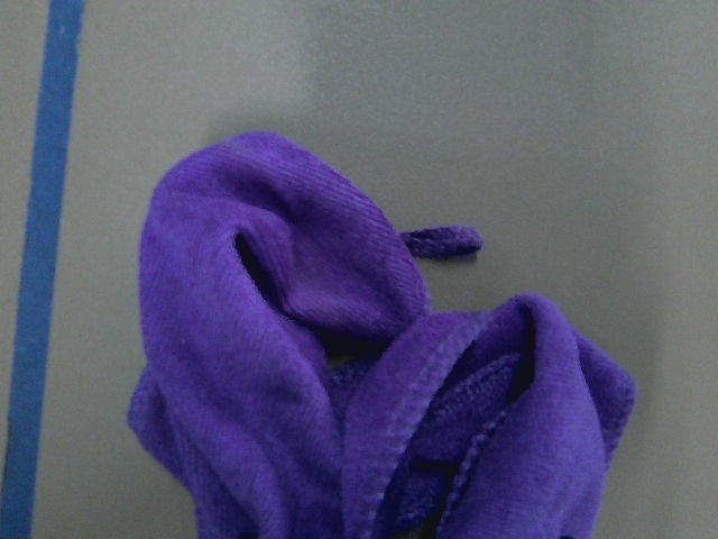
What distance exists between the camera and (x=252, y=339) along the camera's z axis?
0.397 ft

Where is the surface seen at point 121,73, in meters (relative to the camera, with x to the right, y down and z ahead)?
(-0.070, -0.057, 0.153)

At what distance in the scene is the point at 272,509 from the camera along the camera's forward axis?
12.2 centimetres

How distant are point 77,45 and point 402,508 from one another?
0.162 m

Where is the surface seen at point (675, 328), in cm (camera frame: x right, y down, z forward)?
(10.0, 1.9, 16.5)

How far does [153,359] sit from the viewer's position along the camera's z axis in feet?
0.412

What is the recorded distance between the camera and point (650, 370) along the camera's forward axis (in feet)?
0.542

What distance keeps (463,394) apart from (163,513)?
0.327 ft

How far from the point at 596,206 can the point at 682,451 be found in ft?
0.278

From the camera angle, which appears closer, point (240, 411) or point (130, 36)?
point (240, 411)

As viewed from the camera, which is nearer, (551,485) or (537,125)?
(551,485)

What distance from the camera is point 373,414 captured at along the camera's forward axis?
12.4 centimetres

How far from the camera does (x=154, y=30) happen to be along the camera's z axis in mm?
152

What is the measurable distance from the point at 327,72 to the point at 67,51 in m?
0.076

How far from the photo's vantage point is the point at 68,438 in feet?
0.516

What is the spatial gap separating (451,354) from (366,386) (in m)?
0.024

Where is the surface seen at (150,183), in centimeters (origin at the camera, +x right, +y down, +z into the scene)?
(-6.2, -2.5, 15.5)

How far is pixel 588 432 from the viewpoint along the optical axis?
0.131m

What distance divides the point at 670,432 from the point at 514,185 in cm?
9.5

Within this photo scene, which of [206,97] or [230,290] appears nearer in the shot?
[230,290]

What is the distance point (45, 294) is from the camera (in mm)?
155
